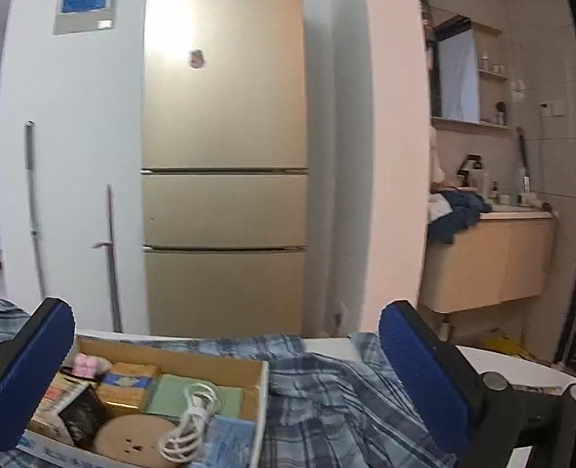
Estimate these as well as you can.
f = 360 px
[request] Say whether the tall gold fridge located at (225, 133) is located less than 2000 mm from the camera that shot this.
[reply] yes
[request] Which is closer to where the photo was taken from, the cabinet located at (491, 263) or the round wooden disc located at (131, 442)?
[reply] the round wooden disc
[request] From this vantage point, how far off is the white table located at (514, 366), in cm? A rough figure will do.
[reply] 43 cm
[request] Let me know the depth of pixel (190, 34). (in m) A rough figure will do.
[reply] 0.99 m
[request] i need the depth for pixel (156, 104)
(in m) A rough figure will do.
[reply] 1.02 m
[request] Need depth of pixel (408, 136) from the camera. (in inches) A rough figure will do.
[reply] 49 in
